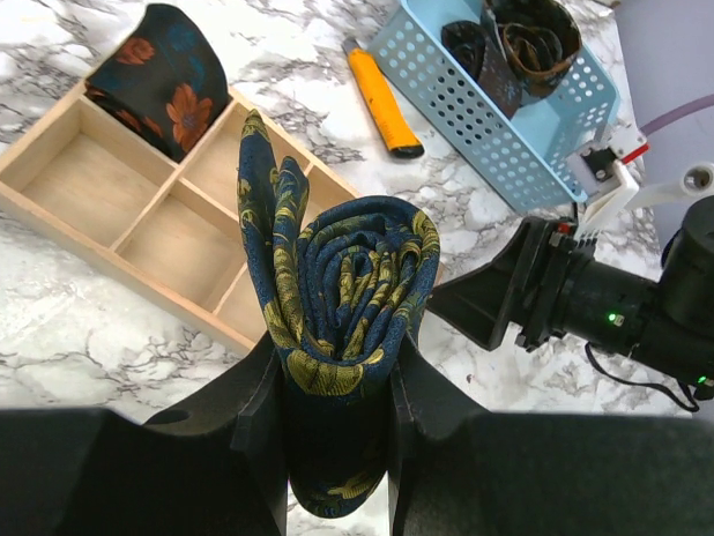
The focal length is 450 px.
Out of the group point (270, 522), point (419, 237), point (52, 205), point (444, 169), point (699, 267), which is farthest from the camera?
point (444, 169)

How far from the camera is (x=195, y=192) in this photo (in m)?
0.340

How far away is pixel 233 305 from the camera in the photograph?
374 mm

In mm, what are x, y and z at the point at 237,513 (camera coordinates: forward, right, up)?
(67, -18, -37)

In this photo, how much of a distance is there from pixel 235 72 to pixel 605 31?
0.675 meters

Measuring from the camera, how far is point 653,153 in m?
0.763

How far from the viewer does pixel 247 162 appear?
0.131 m

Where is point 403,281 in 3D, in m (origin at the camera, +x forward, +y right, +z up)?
(0.121, 0.013, -0.004)

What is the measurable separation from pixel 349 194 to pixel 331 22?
0.682 ft

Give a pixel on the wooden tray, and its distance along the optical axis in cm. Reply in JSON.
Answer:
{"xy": [87, 186], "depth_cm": 33.4}

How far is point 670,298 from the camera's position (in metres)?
0.259

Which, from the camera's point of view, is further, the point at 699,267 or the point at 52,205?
the point at 52,205

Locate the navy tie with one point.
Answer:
[349,278]

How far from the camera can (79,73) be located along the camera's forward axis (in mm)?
345

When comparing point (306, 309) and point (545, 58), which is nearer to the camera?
point (306, 309)

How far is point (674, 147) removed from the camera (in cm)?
73.7

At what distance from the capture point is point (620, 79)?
766 millimetres

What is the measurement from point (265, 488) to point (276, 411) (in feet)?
0.050

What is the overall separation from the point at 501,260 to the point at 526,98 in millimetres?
323

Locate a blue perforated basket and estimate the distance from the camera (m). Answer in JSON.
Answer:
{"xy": [486, 117], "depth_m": 0.464}
